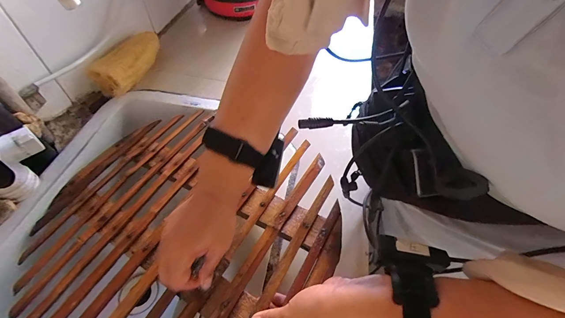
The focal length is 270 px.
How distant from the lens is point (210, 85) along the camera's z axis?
641 mm

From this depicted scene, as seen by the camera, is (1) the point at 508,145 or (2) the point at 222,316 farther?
(2) the point at 222,316

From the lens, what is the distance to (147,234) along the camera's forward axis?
15.28 inches

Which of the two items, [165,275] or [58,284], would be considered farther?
[58,284]

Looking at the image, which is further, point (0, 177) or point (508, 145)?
point (0, 177)

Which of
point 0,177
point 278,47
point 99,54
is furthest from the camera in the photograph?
point 99,54

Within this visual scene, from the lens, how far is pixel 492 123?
0.617 ft

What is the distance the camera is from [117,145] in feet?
1.698

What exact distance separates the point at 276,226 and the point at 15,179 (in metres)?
0.417

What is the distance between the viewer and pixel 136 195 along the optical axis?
43.4 centimetres

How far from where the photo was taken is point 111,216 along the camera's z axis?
1.371 ft

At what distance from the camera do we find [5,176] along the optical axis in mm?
402

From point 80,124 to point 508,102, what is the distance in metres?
0.665

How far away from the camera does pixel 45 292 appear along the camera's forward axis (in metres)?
0.356

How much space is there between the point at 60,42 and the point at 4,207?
312 mm

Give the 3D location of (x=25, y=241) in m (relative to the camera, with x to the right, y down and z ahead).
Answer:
(-0.401, 0.129, 0.417)

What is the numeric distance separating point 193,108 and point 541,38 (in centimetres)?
53.9

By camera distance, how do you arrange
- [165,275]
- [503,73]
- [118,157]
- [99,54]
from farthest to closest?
[99,54], [118,157], [165,275], [503,73]

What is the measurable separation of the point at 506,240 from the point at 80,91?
761mm

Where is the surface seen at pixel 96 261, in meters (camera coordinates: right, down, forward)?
(-0.260, 0.143, 0.373)

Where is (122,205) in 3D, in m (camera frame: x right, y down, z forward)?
(-0.258, 0.074, 0.430)

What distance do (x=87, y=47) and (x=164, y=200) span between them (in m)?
0.412

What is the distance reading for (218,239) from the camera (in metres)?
0.301
